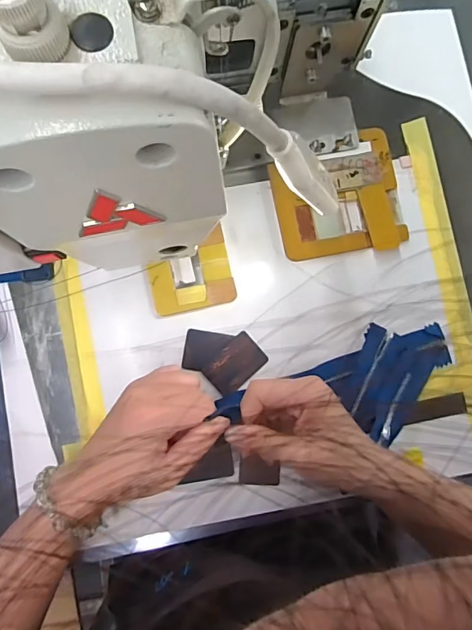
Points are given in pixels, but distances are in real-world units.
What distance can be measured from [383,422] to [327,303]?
0.113m

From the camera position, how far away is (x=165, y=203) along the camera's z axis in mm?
189

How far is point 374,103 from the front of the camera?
416 millimetres

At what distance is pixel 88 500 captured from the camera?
29.0cm

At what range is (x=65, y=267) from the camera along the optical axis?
0.384m

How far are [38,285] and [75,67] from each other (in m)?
0.292

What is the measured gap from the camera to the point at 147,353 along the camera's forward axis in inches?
15.04

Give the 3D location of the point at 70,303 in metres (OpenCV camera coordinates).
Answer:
(-0.145, -0.010, 0.386)

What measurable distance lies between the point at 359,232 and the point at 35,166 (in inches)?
12.13

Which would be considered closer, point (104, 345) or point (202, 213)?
point (202, 213)

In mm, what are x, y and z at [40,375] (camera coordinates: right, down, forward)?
(-167, 51, 377)

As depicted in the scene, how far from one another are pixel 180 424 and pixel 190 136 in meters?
0.208

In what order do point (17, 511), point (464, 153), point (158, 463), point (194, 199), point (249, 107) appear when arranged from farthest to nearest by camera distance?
point (464, 153) → point (17, 511) → point (158, 463) → point (194, 199) → point (249, 107)

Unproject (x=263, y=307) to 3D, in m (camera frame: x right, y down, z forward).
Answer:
(0.024, -0.007, 0.395)

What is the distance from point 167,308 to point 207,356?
0.178ft

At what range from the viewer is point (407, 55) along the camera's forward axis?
42.2cm

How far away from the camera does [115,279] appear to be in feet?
1.267

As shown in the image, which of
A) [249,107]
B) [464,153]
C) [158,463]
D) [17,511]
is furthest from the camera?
[464,153]

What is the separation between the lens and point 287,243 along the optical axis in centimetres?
39.8

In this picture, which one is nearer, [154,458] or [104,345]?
[154,458]

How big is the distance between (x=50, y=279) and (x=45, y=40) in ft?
0.920

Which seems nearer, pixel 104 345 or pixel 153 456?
pixel 153 456

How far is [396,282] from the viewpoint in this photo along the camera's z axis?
0.402 m
